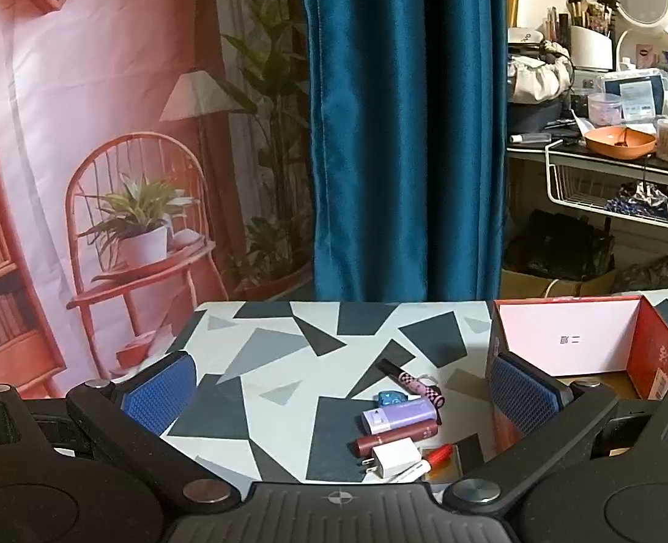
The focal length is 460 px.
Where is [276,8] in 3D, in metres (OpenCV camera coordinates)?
(-0.173, -0.772, 1.190)

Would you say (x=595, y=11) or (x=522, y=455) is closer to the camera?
(x=522, y=455)

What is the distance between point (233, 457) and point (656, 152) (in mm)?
942

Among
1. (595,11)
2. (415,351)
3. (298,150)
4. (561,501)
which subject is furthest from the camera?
(298,150)

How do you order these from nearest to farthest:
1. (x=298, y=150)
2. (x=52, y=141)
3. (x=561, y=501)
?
(x=561, y=501), (x=52, y=141), (x=298, y=150)

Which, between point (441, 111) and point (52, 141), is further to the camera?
point (52, 141)

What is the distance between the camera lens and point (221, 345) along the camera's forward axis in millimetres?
725

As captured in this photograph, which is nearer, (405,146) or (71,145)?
(405,146)

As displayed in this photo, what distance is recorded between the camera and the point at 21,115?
74.5 cm

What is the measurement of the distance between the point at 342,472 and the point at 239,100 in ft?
3.368

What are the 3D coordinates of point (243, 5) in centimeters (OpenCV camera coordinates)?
(-25.5, -73.2, 109.8)

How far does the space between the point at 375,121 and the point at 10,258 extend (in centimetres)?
79.0

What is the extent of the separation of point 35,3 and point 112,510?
104.4cm

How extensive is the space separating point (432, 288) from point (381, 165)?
0.269m

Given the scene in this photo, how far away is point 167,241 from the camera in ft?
3.682

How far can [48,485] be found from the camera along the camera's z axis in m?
0.056

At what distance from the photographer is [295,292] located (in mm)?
1525

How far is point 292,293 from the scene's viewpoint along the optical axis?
1.514m

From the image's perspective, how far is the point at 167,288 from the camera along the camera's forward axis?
1.154m

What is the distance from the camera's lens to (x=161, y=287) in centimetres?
113.8

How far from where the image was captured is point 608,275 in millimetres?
1122

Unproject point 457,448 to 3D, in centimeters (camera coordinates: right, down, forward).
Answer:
(14.5, 21.0, 50.0)

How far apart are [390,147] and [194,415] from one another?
1.597 feet
